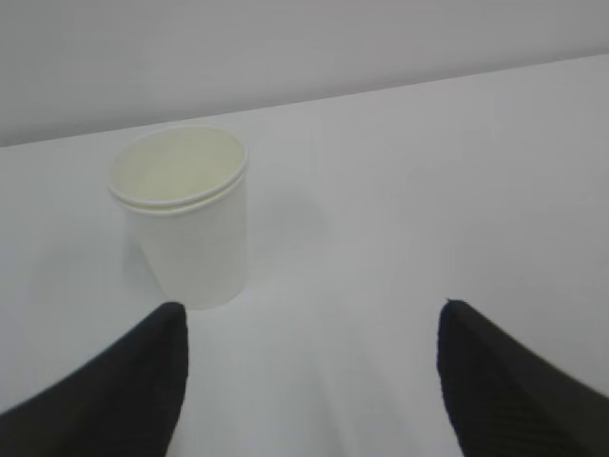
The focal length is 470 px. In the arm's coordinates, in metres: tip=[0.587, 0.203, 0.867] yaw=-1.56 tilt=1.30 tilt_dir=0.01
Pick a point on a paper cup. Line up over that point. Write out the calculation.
Paper cup: pixel (176, 180)
Where the gripper would land: below the picture
Error right in the picture ≈ -0.078 m
Error up in the picture ≈ 0.155 m
Picture right, in the arm's axes = (cos(yaw), sin(yaw)) = (cos(-1.56), sin(-1.56)) = (0.011, -1.000)
Picture up, in the arm's axes = (-sin(yaw), cos(yaw)) = (1.000, 0.011)
Move = error right · picture right + error up · picture up = -0.078 · (0.011, -1.000) + 0.155 · (1.000, 0.011) = (0.154, 0.080) m
Target = tip + move = (0.587, 0.203) + (0.154, 0.080) = (0.741, 0.283) m
Distance to move = √(0.154² + 0.080²) = 0.174 m
Lined up before moving (within 0.02 m)? 0.174 ≥ 0.02, so no
